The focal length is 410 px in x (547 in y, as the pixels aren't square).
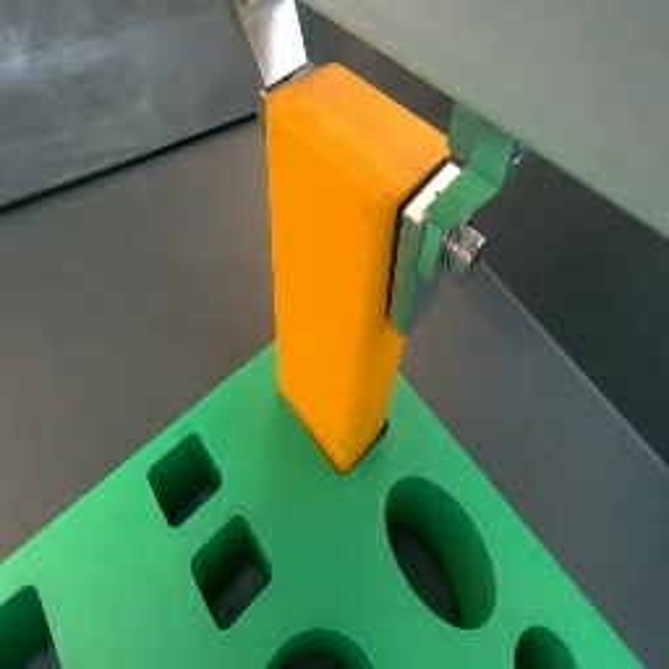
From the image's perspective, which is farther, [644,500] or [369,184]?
[644,500]

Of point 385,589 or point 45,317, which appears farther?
point 45,317

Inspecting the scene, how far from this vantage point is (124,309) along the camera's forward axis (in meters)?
0.29

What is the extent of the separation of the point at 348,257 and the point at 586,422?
0.24 metres

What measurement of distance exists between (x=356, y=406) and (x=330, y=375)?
0.046ft

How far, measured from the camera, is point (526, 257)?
1.011 feet

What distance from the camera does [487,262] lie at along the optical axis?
13.20 inches

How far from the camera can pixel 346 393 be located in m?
0.15

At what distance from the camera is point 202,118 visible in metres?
0.39

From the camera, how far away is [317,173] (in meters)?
0.11

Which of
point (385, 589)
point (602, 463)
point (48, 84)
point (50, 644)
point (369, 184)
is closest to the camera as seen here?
point (369, 184)

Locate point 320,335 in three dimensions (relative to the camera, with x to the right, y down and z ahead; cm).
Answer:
(-0.3, 0.0, 15.1)

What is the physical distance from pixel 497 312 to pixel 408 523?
0.506 feet

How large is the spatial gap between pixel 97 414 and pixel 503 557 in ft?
0.77

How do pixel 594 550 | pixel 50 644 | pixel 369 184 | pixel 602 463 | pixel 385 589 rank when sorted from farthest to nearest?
pixel 602 463, pixel 594 550, pixel 50 644, pixel 385 589, pixel 369 184

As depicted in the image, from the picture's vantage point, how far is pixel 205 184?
0.36 metres

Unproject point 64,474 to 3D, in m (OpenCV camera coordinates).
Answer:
(-0.152, 0.061, 0.233)

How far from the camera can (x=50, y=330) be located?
10.96 inches

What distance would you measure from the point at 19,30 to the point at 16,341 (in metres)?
0.20

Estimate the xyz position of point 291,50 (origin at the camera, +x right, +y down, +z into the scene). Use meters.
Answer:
(-0.011, -0.067, 0.128)

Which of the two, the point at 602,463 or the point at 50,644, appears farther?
the point at 602,463

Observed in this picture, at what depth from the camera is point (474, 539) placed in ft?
0.62

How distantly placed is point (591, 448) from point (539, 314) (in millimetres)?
81
